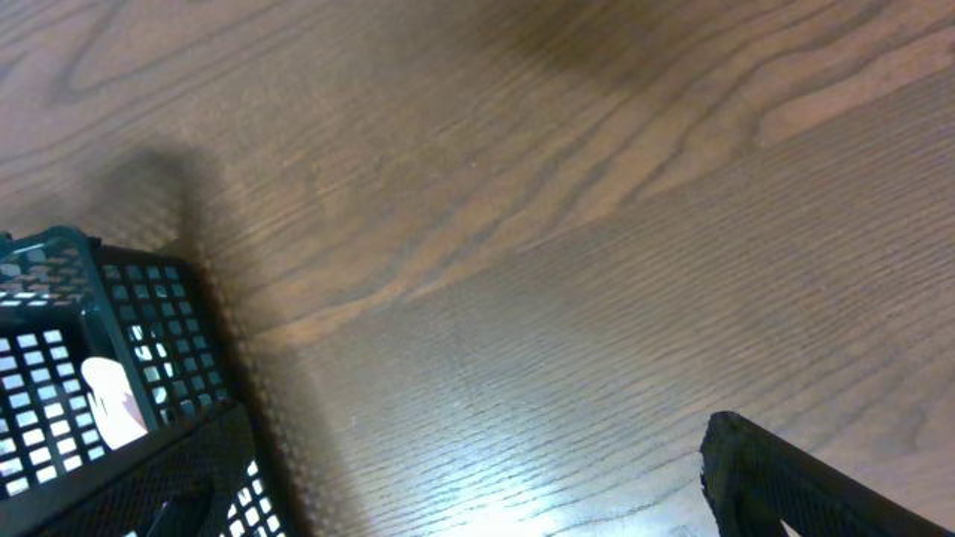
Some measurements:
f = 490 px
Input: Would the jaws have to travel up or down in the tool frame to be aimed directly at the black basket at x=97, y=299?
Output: Down.
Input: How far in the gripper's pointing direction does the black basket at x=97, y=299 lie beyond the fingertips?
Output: 14.6 centimetres.
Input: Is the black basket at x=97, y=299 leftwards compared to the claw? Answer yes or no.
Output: Yes.
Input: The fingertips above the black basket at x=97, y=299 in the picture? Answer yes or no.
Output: No.
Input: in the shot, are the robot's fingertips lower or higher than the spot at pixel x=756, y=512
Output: Higher.
